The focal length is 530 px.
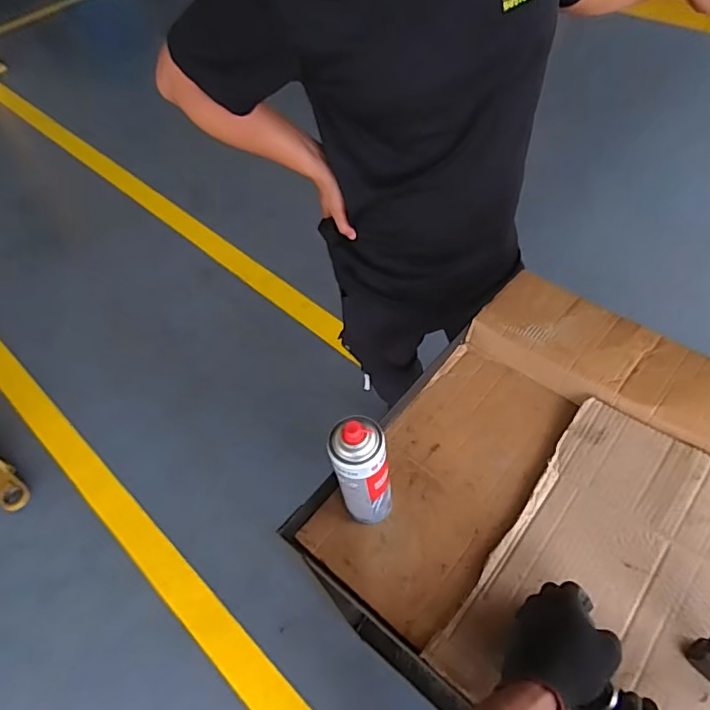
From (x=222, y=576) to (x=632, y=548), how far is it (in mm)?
1157

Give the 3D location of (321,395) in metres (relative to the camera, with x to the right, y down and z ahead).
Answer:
(-0.118, 0.142, 1.854)

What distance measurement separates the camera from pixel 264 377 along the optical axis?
6.611 feet

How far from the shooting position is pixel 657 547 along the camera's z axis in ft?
2.188

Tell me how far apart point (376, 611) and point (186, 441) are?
4.747 ft

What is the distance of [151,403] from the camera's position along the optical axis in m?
2.084

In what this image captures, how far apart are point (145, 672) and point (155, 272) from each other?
1511mm

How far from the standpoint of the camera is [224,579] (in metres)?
1.486

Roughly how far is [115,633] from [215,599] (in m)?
0.276

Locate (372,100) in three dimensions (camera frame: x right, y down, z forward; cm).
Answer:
(2.4, -35.1, 73.1)

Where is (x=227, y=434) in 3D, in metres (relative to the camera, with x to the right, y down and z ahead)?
(-0.468, 0.291, 1.943)

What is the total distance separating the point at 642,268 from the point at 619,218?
274 millimetres

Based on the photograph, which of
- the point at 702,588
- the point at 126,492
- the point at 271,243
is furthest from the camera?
the point at 271,243

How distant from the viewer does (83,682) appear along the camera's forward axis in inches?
54.28

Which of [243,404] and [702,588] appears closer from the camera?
[702,588]

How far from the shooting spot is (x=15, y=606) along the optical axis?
1.517 metres

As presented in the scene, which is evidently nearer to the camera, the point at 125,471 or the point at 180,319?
the point at 125,471

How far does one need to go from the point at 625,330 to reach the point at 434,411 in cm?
32.2

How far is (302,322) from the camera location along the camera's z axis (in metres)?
2.011

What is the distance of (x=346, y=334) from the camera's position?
1218 millimetres

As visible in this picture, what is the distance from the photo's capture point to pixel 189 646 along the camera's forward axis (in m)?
1.419

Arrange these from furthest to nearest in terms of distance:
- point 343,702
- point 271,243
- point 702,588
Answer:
point 271,243
point 343,702
point 702,588

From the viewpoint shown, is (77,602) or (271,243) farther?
(271,243)
